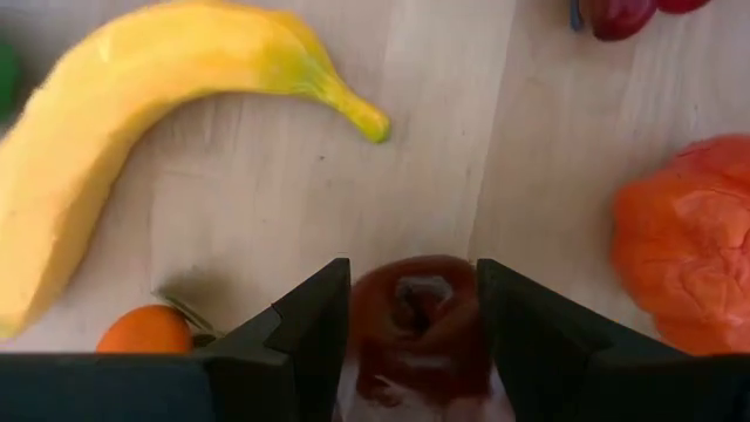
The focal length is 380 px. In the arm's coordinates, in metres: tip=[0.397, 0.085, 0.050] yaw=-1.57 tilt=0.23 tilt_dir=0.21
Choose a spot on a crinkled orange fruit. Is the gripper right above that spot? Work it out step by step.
Crinkled orange fruit: pixel (691, 245)
Where the gripper would land: (411, 267)
Gap right in the image ≈ 0.081 m
Gap up in the image ≈ 0.010 m
Image right, in the arm's axes = (cos(yaw), sin(yaw)) = (cos(-1.57), sin(-1.57)) = (0.001, -1.000)
Image up, in the arm's axes = (-sin(yaw), cos(yaw)) = (1.000, 0.001)
Move = gap right · image right + gap up · image up = 0.081 · (0.001, -1.000) + 0.010 · (1.000, 0.001) = (0.010, -0.081) m
Target = tip + move = (0.397, 0.085) + (0.010, -0.081) = (0.407, 0.004) m
Distance to move = √(0.010² + (-0.081)²) = 0.082 m
Lined up (within 0.02 m)? 0.082 ≥ 0.02, so no
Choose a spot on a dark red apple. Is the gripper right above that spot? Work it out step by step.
Dark red apple: pixel (413, 317)
Where the gripper would land: (411, 267)
Gap right in the image ≈ 0.000 m
Gap up in the image ≈ -0.011 m
Image right, in the arm's axes = (cos(yaw), sin(yaw)) = (cos(-1.57), sin(-1.57)) = (0.001, -1.000)
Image up, in the arm's axes = (-sin(yaw), cos(yaw)) = (1.000, 0.001)
Move = gap right · image right + gap up · image up = 0.000 · (0.001, -1.000) + (-0.011) · (1.000, 0.001) = (-0.011, 0.000) m
Target = tip + move = (0.397, 0.085) + (-0.011, 0.000) = (0.386, 0.085) m
Distance to move = √((-0.011)² + 0.000²) = 0.011 m
Lined up (within 0.02 m)? 0.011 < 0.02, so yes
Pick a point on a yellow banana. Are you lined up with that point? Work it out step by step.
Yellow banana: pixel (140, 117)
Where the gripper would land: (411, 267)
Gap right in the image ≈ -0.094 m
Gap up in the image ≈ 0.051 m
Image right, in the arm's axes = (cos(yaw), sin(yaw)) = (cos(-1.57), sin(-1.57)) = (0.001, -1.000)
Image up, in the arm's axes = (-sin(yaw), cos(yaw)) = (1.000, 0.001)
Move = gap right · image right + gap up · image up = -0.094 · (0.001, -1.000) + 0.051 · (1.000, 0.001) = (0.051, 0.094) m
Target = tip + move = (0.397, 0.085) + (0.051, 0.094) = (0.448, 0.179) m
Distance to move = √(0.051² + 0.094²) = 0.107 m
Lined up (within 0.02 m)? 0.107 ≥ 0.02, so no
